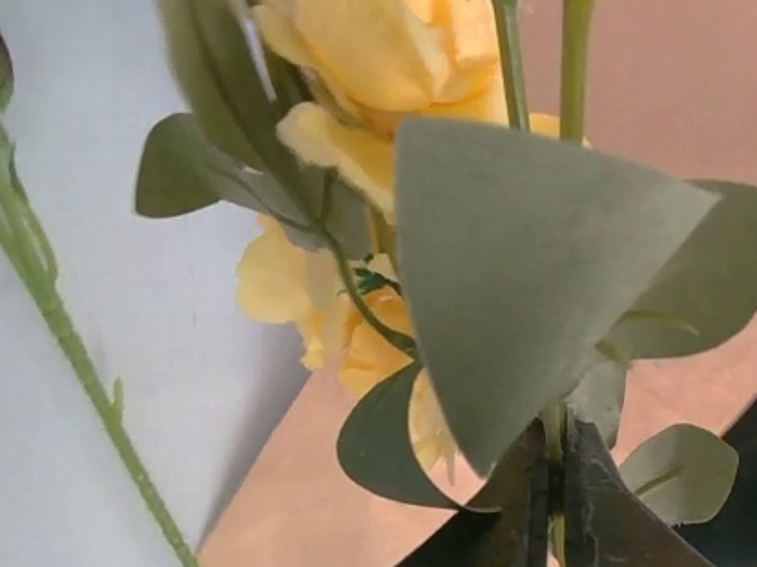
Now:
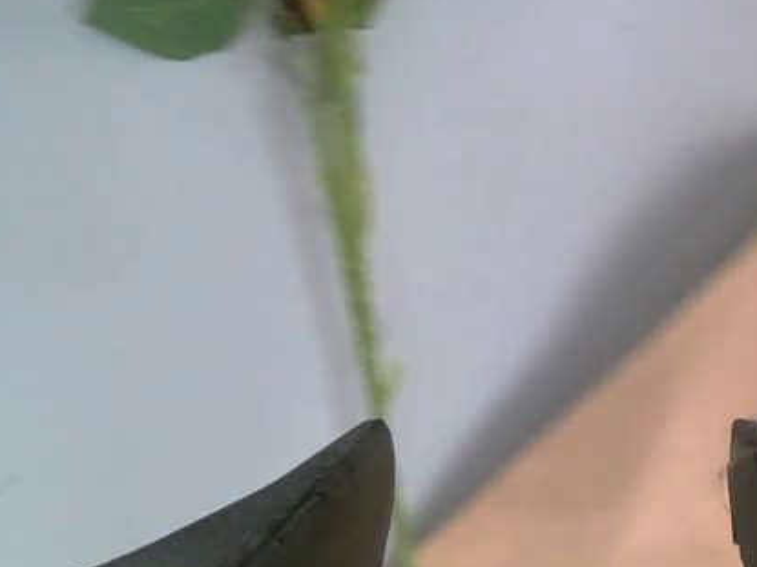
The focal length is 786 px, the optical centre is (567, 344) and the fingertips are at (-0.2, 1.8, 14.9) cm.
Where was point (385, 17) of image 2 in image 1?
[11, 97]
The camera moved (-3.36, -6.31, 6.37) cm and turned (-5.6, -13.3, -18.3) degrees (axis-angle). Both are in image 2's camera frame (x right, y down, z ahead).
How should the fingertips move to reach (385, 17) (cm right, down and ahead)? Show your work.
Match in image 1: (11, 97)
Lens distortion: small
Corrected for the turn = (11, 97) rotated by (5.6, 13.3, 18.3) degrees = (335, -82)
Shift in y = -82 − 17 = -99 px
Pixels from centre = -82 − 344 = -426 px
Depth = (focal length × move down − pixels from centre × move ahead) / shift = (786 × (-6.31) − (-426) × 6.37) / (-99) = (-4959.66 − (-2713.62)) / (-99) = -2246.04 / (-99) = 22.7 cm
Right of the camera = (x − centre x) × depth / focal length = (385 − 567) × 22.7 / 786 = -5.3 cm
Down from the camera = (y − centre y) × depth / focal length = (17 − 344) × 22.7 / 786 = -9.4 cm
Offset = (right, down, depth) − fingertips = (-5.3, -9.4, 22.7) − (-0.2, 1.8, 14.9) = (-5.1, -11.2, 7.8) cm
Between the fingers? no
